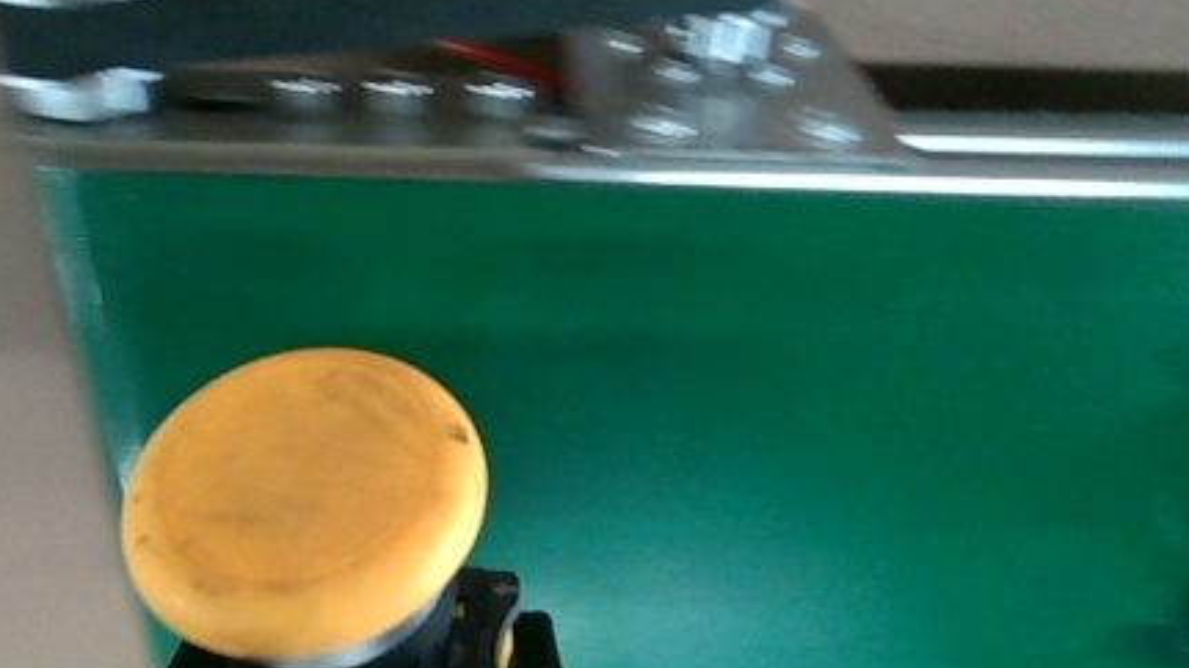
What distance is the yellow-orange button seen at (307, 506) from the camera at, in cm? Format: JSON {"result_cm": 11.0}
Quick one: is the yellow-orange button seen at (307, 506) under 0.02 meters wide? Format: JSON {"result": false}
